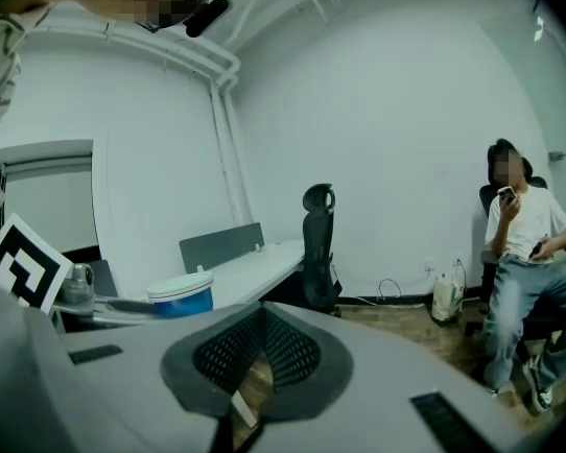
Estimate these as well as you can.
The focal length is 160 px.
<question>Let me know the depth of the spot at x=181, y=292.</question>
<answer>12.4 centimeters</answer>
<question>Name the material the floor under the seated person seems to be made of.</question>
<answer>Wood or wood-look planks</answer>
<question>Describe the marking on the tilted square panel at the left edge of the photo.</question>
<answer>Black-and-white blocky marker pattern</answer>
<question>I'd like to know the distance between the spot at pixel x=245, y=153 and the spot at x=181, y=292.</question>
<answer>179.9 centimeters</answer>
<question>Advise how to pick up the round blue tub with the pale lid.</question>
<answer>Keep it upright and grip its sides</answer>
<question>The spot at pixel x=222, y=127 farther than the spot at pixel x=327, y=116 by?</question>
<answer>19.0 centimeters</answer>
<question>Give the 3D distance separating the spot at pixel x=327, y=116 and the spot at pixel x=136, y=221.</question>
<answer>169.9 centimeters</answer>
